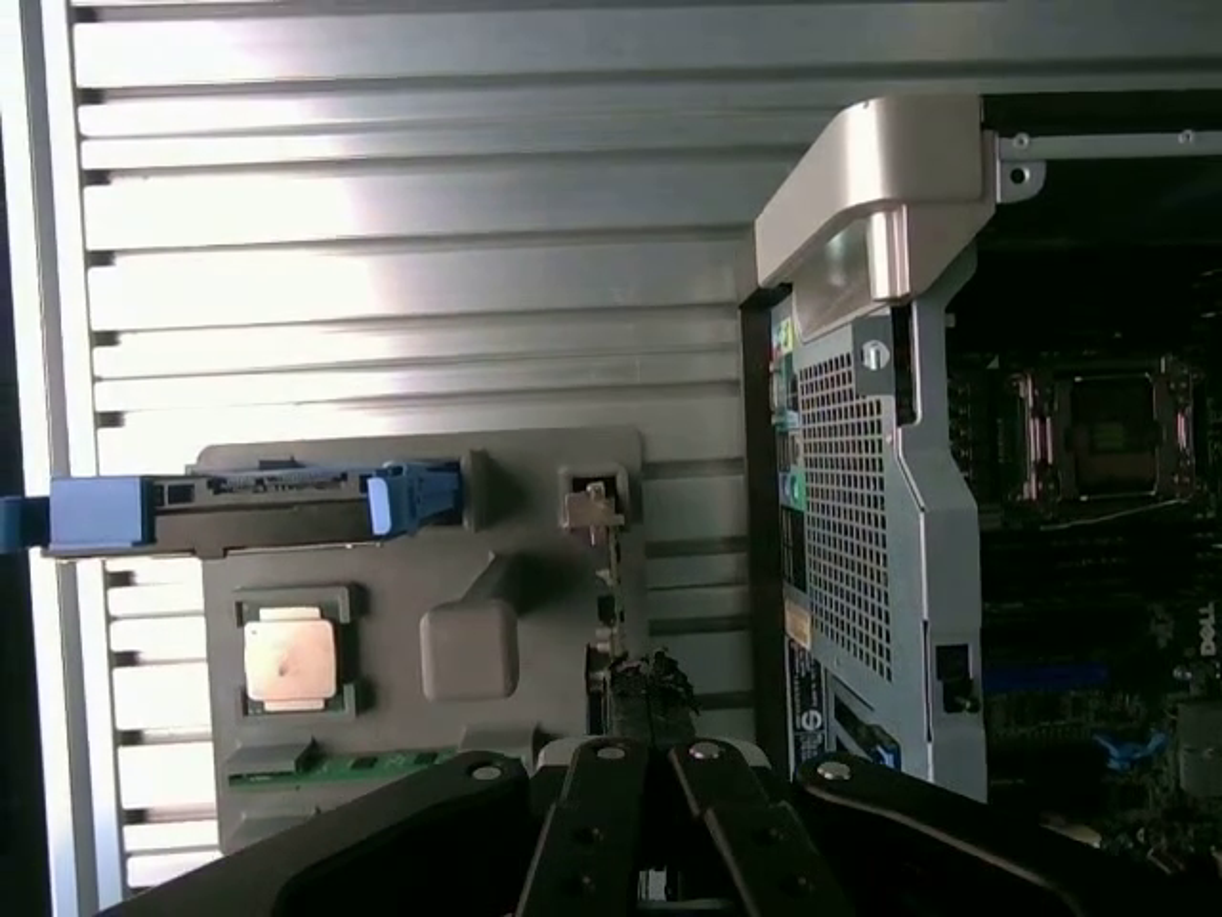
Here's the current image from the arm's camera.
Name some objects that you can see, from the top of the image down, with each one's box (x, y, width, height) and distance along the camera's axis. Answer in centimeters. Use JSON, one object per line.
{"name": "gray plastic part", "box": [794, 252, 193, 548], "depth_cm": 23.5}
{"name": "gray plastic part", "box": [199, 428, 450, 424], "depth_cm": 37.4}
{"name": "gray plastic part", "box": [460, 451, 33, 80], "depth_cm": 34.4}
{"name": "gray plastic part", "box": [558, 462, 76, 67], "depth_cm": 33.7}
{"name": "gray plastic part", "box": [420, 556, 99, 147], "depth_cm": 23.4}
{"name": "gray plastic part", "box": [231, 585, 130, 143], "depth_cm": 35.7}
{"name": "CPU processor chip", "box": [242, 608, 98, 105], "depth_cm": 35.3}
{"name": "gray plastic part", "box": [458, 724, 86, 46], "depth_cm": 35.8}
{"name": "gray plastic part", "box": [223, 737, 90, 41], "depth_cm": 34.7}
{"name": "green RAM module", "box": [229, 749, 225, 40], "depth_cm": 35.1}
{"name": "gray plastic part", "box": [223, 814, 86, 38], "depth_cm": 35.3}

